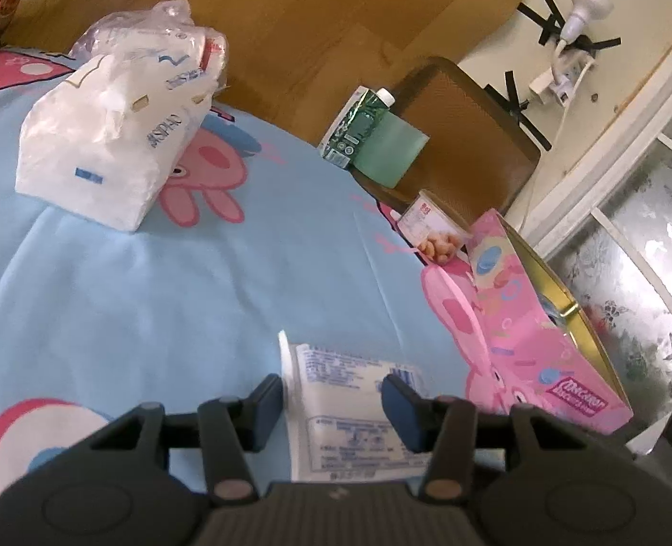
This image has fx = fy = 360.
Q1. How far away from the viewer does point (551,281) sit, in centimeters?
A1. 60.5 cm

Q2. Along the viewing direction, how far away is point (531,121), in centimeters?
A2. 59.7 cm

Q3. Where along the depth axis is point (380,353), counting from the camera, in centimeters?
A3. 23.1 cm

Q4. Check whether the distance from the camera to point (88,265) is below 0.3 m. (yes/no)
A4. yes

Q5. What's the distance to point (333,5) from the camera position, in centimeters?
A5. 40.7 cm

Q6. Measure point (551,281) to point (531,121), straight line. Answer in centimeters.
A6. 32.4 cm

